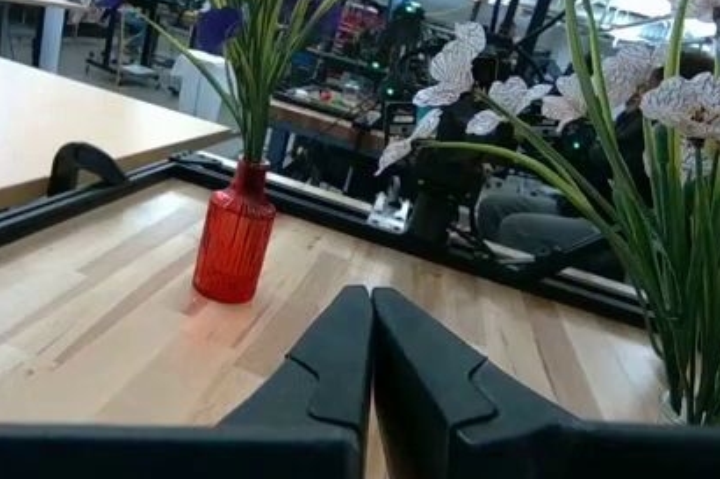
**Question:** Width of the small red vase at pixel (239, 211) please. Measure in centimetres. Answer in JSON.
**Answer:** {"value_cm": 5.6}

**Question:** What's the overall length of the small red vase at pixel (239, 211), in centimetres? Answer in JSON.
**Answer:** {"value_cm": 12.6}

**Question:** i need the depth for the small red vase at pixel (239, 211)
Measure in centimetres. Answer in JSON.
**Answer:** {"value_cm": 49.2}

